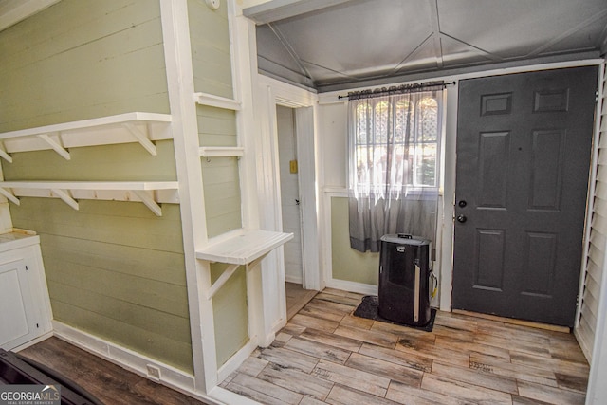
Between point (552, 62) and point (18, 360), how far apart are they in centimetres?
324

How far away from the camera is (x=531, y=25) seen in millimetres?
1924

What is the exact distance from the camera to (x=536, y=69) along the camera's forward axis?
2291mm

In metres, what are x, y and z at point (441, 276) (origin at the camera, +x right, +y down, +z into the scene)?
(1.21, 0.65, 2.79)

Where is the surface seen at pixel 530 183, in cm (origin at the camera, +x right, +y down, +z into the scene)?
(171, -14, 240)

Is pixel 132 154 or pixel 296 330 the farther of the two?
pixel 296 330

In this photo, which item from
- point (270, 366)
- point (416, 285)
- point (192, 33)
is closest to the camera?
point (192, 33)

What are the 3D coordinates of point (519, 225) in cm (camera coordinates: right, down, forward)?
(168, 18, 247)

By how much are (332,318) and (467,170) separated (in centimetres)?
166

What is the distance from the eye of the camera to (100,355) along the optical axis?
7.45ft

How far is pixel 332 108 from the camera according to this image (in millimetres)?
3045

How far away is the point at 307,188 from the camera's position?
3.11m

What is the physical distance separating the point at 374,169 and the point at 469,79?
39.6 inches

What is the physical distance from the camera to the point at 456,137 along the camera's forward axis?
101 inches

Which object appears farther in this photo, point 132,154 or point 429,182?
point 429,182

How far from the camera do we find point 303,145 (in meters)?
3.06

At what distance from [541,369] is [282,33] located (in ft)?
9.33

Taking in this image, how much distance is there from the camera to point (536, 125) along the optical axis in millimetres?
2328

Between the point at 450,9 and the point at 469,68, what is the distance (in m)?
0.79

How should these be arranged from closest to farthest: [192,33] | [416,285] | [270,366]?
[192,33] < [270,366] < [416,285]

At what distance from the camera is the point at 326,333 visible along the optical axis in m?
2.52

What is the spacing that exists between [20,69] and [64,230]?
1.18m
